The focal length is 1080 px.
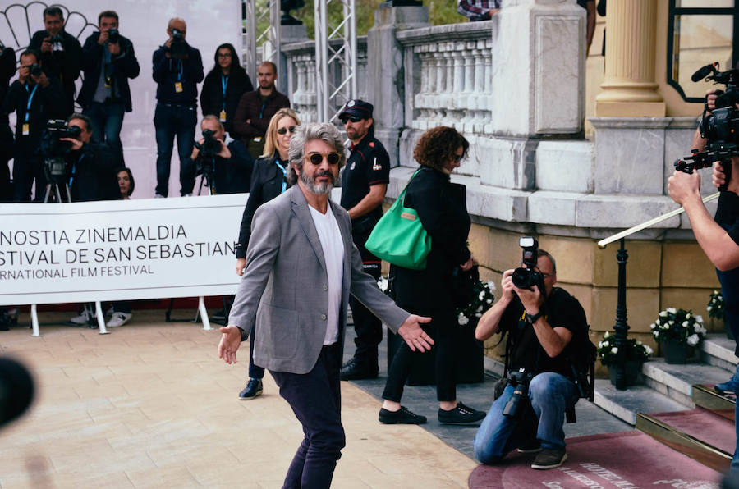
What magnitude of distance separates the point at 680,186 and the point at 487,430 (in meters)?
2.29

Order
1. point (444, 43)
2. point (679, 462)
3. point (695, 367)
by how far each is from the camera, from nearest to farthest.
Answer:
point (679, 462) → point (695, 367) → point (444, 43)

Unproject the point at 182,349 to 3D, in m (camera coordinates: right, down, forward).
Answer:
(-1.62, 0.91, 9.36)

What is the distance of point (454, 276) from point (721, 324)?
203cm

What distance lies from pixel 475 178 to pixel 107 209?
3.51 m

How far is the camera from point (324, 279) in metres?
4.65

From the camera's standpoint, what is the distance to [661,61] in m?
7.98

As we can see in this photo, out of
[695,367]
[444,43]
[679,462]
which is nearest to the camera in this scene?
[679,462]

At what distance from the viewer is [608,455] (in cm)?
611

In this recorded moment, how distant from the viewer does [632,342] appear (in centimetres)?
742

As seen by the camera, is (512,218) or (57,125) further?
(57,125)

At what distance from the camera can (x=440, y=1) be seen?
38688 millimetres

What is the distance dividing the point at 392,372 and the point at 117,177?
4.94 meters

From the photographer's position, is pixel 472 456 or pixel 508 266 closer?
pixel 472 456

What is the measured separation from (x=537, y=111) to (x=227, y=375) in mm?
3128

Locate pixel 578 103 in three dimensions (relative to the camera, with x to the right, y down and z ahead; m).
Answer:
(1.60, -1.08, 8.29)

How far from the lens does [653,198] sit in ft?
24.7

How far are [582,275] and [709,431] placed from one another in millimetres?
1850

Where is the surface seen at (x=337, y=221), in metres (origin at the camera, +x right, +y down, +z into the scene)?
(-0.14, -0.11, 4.88)

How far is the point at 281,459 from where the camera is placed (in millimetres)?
6137

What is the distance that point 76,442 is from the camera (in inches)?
259

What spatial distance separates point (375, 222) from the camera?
810 cm
